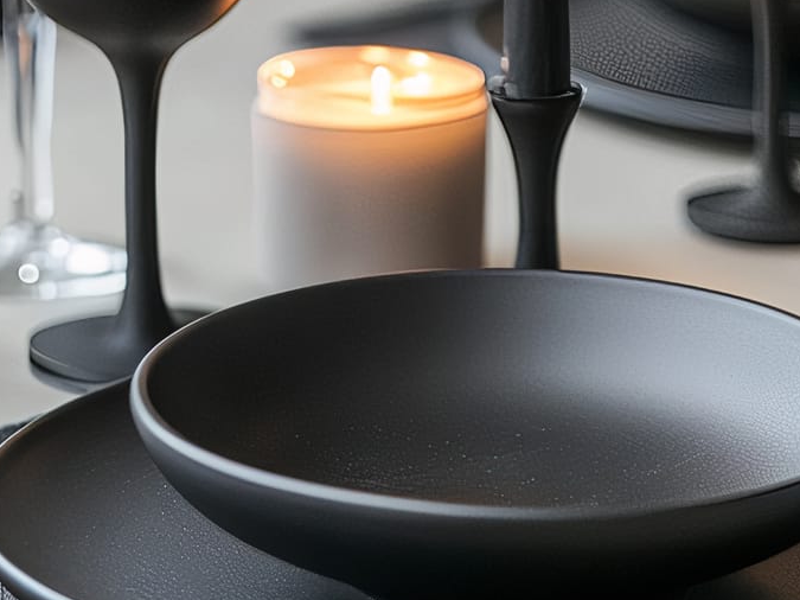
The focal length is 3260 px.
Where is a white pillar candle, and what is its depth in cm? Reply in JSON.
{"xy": [368, 164], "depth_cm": 104.3}
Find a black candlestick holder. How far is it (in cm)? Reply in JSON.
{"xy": [769, 117], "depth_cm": 115.0}
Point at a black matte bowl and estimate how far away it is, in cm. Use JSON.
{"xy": [514, 434], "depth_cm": 88.0}
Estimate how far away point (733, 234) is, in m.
1.119
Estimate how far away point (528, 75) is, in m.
0.999
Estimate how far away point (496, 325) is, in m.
0.906
